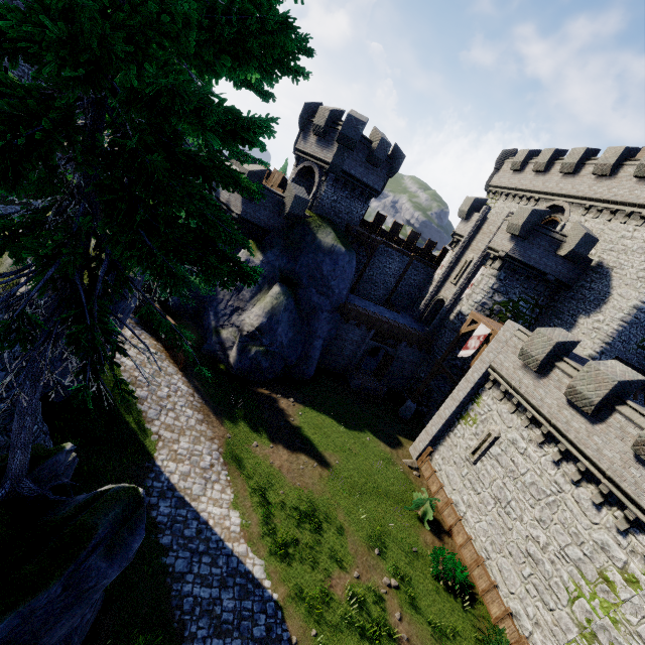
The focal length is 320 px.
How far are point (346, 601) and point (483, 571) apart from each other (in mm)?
7545

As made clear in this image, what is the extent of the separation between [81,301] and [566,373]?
58.4 ft

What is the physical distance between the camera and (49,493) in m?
6.11

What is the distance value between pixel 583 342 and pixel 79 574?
2595 centimetres

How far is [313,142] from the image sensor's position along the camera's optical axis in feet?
79.0

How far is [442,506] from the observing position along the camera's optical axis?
60.9 ft

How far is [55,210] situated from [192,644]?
12033 mm

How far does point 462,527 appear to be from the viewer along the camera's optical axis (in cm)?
1712

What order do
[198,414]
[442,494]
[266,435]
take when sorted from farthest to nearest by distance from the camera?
[442,494] → [266,435] → [198,414]

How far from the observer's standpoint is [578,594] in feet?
39.8

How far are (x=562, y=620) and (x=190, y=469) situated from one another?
1573 cm

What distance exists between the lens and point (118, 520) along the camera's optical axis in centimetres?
596

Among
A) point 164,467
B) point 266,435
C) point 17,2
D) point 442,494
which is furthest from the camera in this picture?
point 17,2

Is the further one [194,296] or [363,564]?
[194,296]

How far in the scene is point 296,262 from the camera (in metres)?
22.8

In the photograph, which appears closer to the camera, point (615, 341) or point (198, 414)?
point (198, 414)

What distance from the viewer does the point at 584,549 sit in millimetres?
12430

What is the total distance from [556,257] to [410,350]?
474 inches

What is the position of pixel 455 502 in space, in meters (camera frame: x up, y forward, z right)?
(-10.16, 18.22, 7.49)

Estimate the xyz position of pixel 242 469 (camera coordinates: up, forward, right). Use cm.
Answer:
(-692, 1523, -378)

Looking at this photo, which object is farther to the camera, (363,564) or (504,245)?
(504,245)

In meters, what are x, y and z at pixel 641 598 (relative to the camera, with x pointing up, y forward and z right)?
(-9.11, 10.66, 10.54)

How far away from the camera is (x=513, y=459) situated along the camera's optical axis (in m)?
16.0
